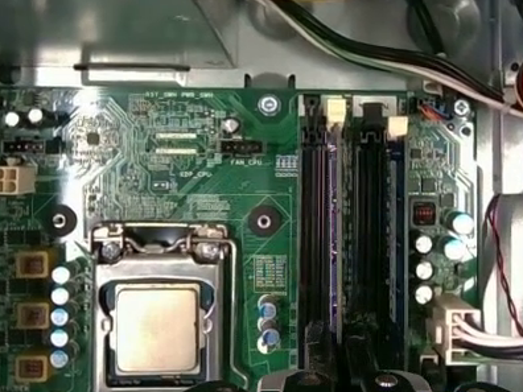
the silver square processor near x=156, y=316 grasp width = 3.0 cm
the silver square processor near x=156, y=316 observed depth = 18.7 cm
